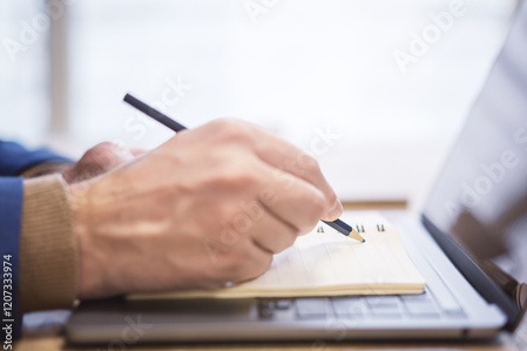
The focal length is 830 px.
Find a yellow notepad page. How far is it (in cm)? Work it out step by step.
Pixel: (331, 265)
Endpoints: (129, 296), (406, 254)
Size in the image = √((406 − 129)² + (296 − 254)²) = 280 px
Real size ≈ 16.6 cm
Distance from the camera = focal length × real size / size in the image = 830 × 16.6 / 280 = 49.2 cm
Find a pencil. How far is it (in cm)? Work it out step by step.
Pixel: (180, 127)
Endpoints: (126, 96), (363, 240)
Size in the image = √((363 − 126)² + (240 − 96)²) = 277 px
Real size ≈ 17.7 cm
Distance from the camera = focal length × real size / size in the image = 830 × 17.7 / 277 = 53.0 cm
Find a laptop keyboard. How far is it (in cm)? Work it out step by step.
Pixel: (364, 308)
Endpoints: (258, 308), (460, 308)
Size in the image = 460 − 258 = 202 px
Real size ≈ 11.1 cm
Distance from the camera = focal length × real size / size in the image = 830 × 11.1 / 202 = 45.6 cm
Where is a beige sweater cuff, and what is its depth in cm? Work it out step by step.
Pixel: (47, 247)
Endpoints: (46, 176), (48, 308)
Size in the image = √((48 − 46)² + (308 − 176)²) = 132 px
Real size ≈ 7.0 cm
Distance from the camera = focal length × real size / size in the image = 830 × 7.0 / 132 = 44.0 cm
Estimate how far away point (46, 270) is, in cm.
44.1
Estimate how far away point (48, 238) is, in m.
0.44
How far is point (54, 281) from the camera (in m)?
0.44
